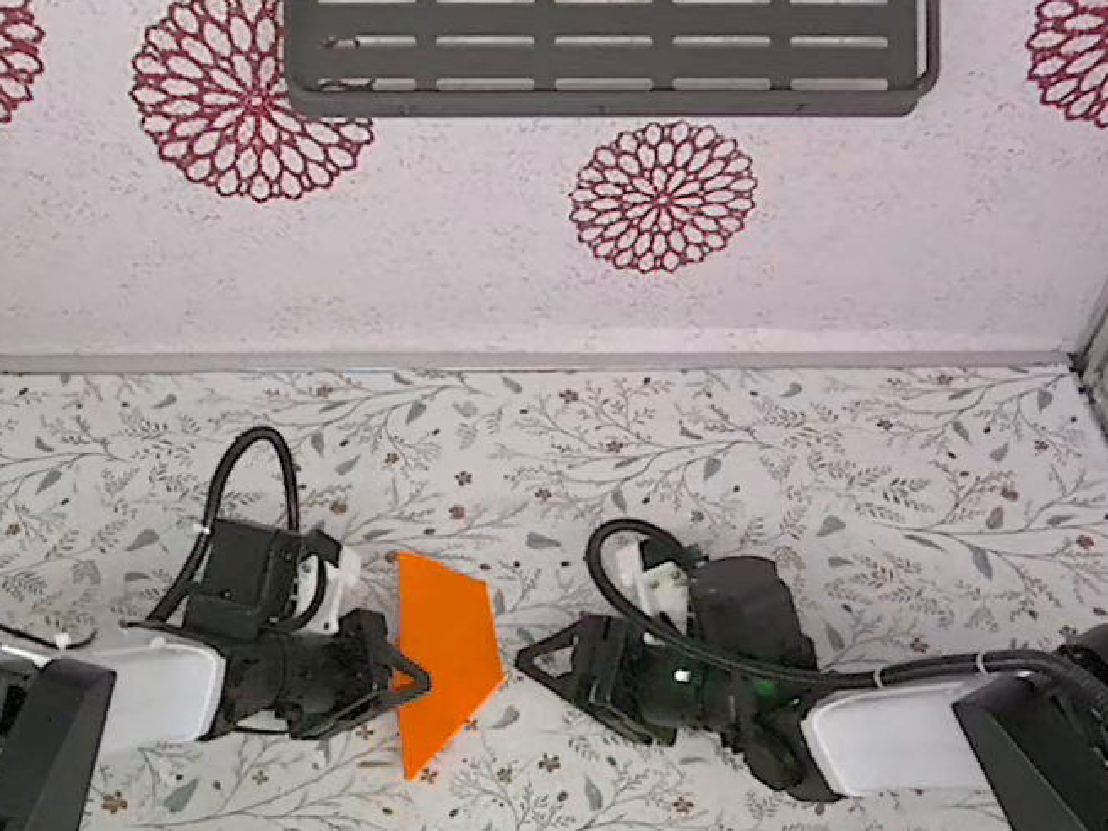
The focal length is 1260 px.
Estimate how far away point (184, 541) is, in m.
1.104
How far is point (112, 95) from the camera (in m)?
1.057
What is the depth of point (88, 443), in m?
1.180
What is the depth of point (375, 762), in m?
0.976
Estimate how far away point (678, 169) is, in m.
1.125
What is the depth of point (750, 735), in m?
0.785
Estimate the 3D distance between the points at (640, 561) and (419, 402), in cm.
35.1
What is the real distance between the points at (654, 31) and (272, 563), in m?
0.500
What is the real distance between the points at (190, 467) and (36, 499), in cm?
14.0
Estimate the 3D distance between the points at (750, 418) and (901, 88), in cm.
34.7
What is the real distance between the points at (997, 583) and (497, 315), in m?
0.525
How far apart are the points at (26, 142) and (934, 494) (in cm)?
86.6
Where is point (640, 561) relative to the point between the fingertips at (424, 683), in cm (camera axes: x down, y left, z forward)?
-9.7, -16.2, -3.6
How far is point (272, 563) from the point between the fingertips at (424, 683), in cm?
20.1
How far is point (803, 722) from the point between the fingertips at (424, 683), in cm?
33.0
